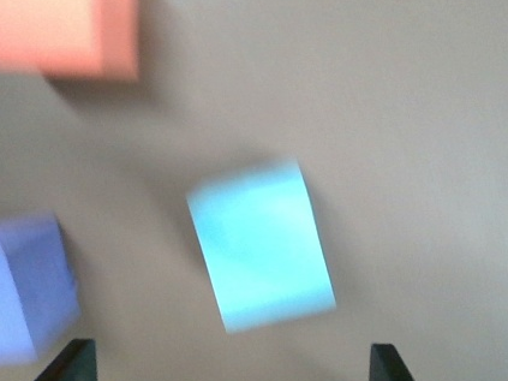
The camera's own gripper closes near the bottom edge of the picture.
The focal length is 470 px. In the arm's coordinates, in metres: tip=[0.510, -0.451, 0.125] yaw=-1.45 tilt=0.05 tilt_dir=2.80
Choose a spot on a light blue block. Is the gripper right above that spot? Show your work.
Light blue block: pixel (260, 248)
Spot straight below the gripper: (246, 294)
Offset right in the picture ≈ 0.007 m
Offset up in the picture ≈ 0.024 m
Picture right, in the arm's axes = (cos(yaw), sin(yaw)) = (cos(-1.45), sin(-1.45)) = (0.121, -0.993)
Picture up, in the arm's axes = (-sin(yaw), cos(yaw)) = (0.993, 0.121)
Move = offset right · picture right + offset up · picture up = 0.007 · (0.121, -0.993) + 0.024 · (0.993, 0.121) = (0.025, -0.004) m
Target = tip + move = (0.510, -0.451) + (0.025, -0.004) = (0.535, -0.455) m
Distance to move = √(0.025² + (-0.004)²) = 0.025 m
Lined up (within 0.02 m)? 0.025 ≥ 0.02, so no
